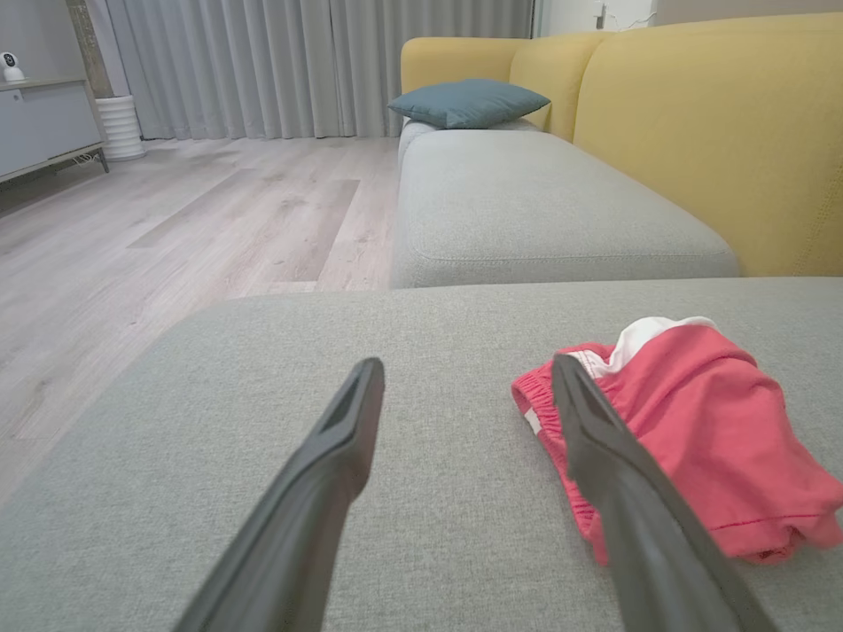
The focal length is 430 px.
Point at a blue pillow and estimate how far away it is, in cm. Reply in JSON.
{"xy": [475, 103], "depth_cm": 158.5}
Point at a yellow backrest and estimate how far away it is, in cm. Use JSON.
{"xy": [822, 128], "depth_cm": 58.4}
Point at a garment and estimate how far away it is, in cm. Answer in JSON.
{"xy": [696, 400], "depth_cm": 22.6}
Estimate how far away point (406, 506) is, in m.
0.24
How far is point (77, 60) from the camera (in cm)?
248.7
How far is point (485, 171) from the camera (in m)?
0.94
